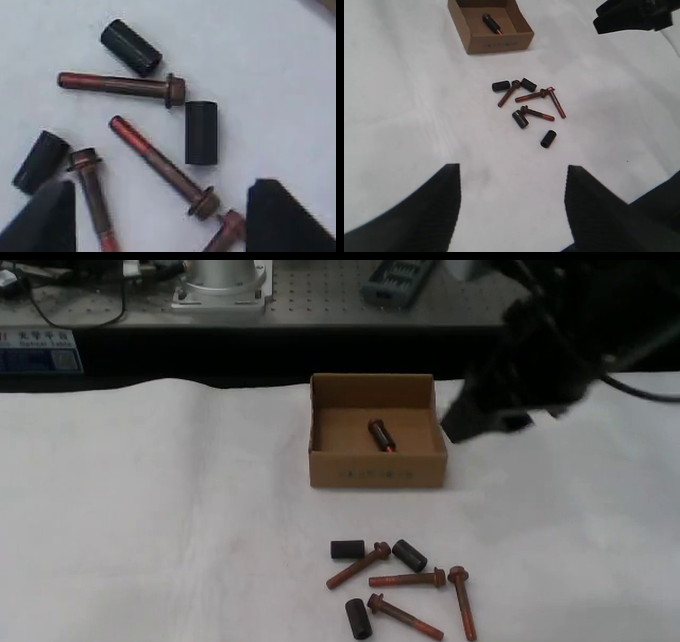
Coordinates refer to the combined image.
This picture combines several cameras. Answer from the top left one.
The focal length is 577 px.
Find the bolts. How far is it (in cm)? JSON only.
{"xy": [120, 87], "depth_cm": 33.5}
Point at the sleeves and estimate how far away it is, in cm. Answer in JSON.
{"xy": [201, 131], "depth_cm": 31.3}
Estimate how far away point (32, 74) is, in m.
0.353
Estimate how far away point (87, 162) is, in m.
0.315
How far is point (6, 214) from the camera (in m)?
0.332
